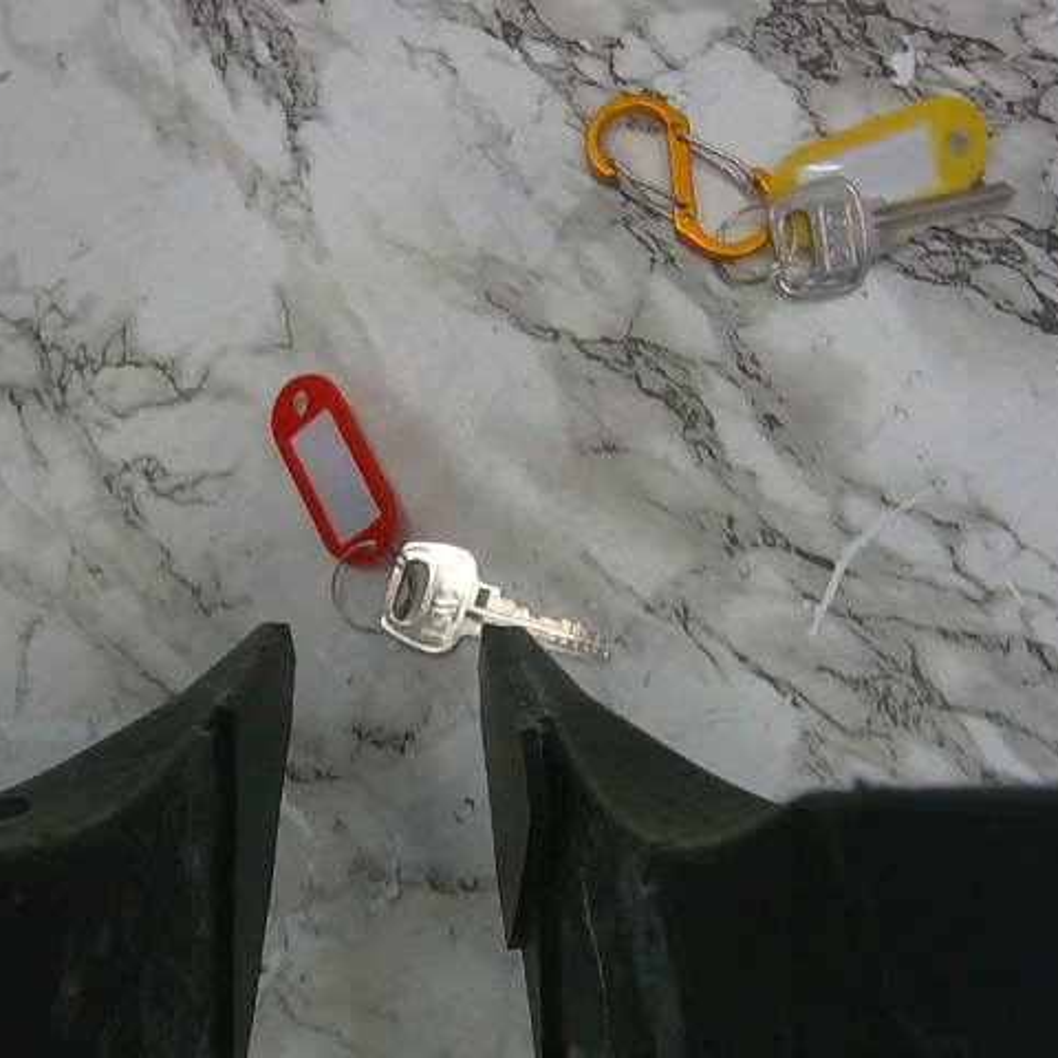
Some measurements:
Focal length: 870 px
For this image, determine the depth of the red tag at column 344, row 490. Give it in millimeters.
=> I'd estimate 205 millimeters.
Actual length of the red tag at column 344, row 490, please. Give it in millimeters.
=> I'd say 48 millimeters.
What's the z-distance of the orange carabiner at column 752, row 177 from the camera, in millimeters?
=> About 198 millimeters from the camera.
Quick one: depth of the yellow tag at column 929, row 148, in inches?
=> Around 7.4 inches.
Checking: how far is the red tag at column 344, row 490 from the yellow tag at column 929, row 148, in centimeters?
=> That's roughly 15.1 centimeters.
